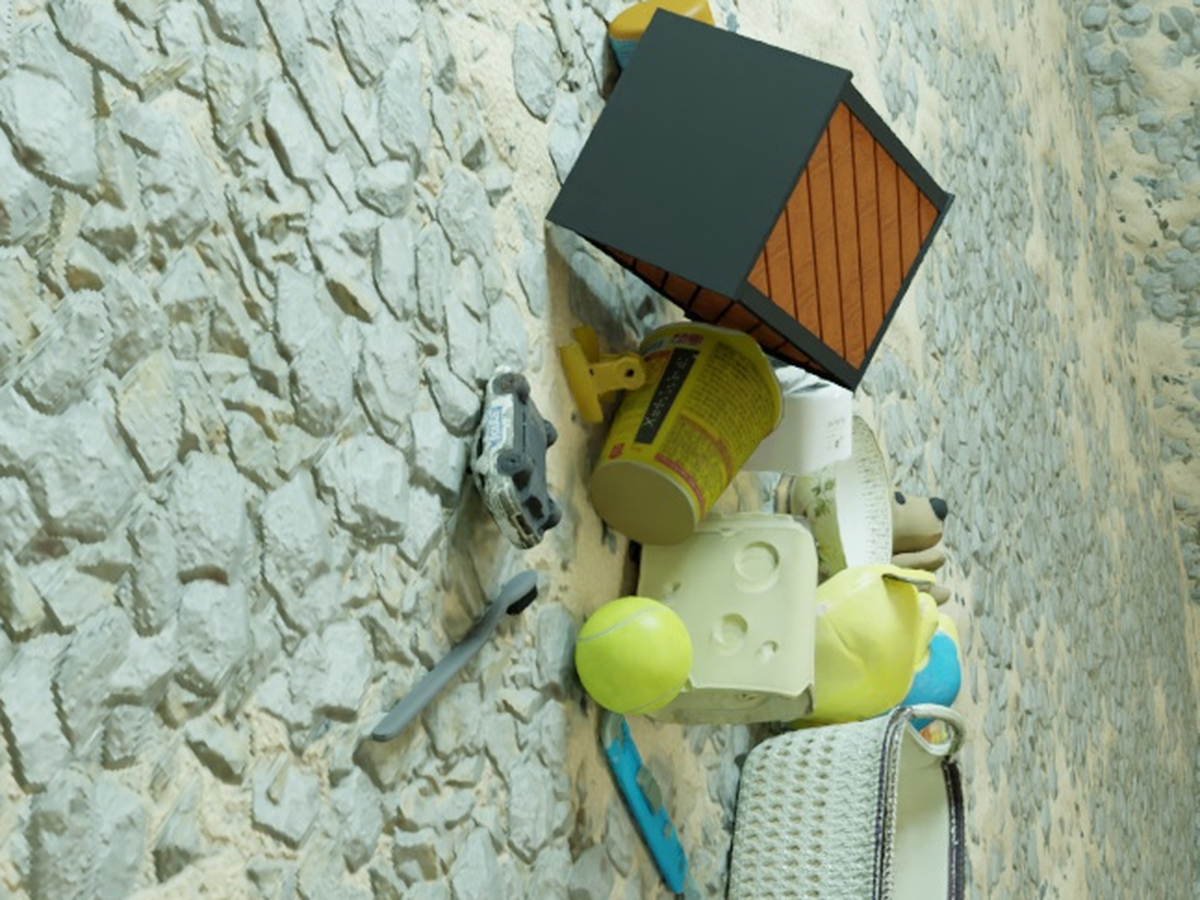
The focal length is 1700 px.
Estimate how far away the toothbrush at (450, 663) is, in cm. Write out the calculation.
Opposite edges: (537, 574), (372, 739)
Real span across the view ≈ 11.4 cm
Span in the image = sqrt((537 - 372)^2 + (739 - 574)^2) = 233 px
Distance from the camera = focal length * real span / span in the image = 1700 * 11.4 / 233 = 83.2 cm
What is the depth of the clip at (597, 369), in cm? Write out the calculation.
Opposite edges: (575, 326), (634, 389)
Real span across the view ≈ 5.0 cm
Span in the image = sqrt((634 - 575)^2 + (389 - 326)^2) = 86 px
Distance from the camera = focal length * real span / span in the image = 1700 * 5.0 / 86 = 98.8 cm
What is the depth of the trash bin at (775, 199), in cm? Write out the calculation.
Opposite edges: (602, 111), (918, 267)
Real span across the view ≈ 21.1 cm
Span in the image = sqrt((918 - 602)^2 + (267 - 111)^2) = 352 px
Distance from the camera = focal length * real span / span in the image = 1700 * 21.1 / 352 = 101.9 cm
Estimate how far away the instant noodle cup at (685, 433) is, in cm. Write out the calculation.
Opposite edges: (730, 330), (645, 545)
Real span across the view ≈ 13.8 cm
Span in the image = sqrt((730 - 645)^2 + (545 - 330)^2) = 231 px
Distance from the camera = focal length * real span / span in the image = 1700 * 13.8 / 231 = 101.6 cm
